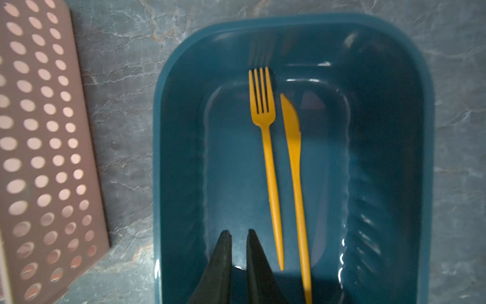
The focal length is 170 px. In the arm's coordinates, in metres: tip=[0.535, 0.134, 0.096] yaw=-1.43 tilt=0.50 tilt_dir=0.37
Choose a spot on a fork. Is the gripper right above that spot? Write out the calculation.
Fork: pixel (262, 105)
Spot straight below the gripper: (246, 200)
Gap right in the image ≈ 0.016 m
Gap up in the image ≈ 0.087 m
Image right, in the arm's axes = (cos(yaw), sin(yaw)) = (cos(-1.43), sin(-1.43)) = (0.140, -0.990)
Image up, in the arm's axes = (-sin(yaw), cos(yaw)) = (0.990, 0.140)
Move = gap right × image right + gap up × image up = 0.016 × (0.140, -0.990) + 0.087 × (0.990, 0.140) = (0.088, -0.004) m
New position = tip + move = (0.535, 0.134) + (0.088, -0.004) = (0.623, 0.130) m
Length of the move = √(0.088² + (-0.004)²) = 0.088 m
Lined up (within 0.02 m)? 0.088 ≥ 0.02, so no
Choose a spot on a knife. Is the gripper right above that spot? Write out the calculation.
Knife: pixel (291, 118)
Spot straight below the gripper: (246, 200)
Gap right in the image ≈ 0.043 m
Gap up in the image ≈ 0.074 m
Image right, in the arm's axes = (cos(yaw), sin(yaw)) = (cos(-1.43), sin(-1.43)) = (0.140, -0.990)
Image up, in the arm's axes = (-sin(yaw), cos(yaw)) = (0.990, 0.140)
Move = gap right × image right + gap up × image up = 0.043 × (0.140, -0.990) + 0.074 × (0.990, 0.140) = (0.079, -0.032) m
New position = tip + move = (0.535, 0.134) + (0.079, -0.032) = (0.614, 0.102) m
Length of the move = √(0.079² + (-0.032)²) = 0.085 m
Lined up (within 0.02 m)? 0.085 ≥ 0.02, so no
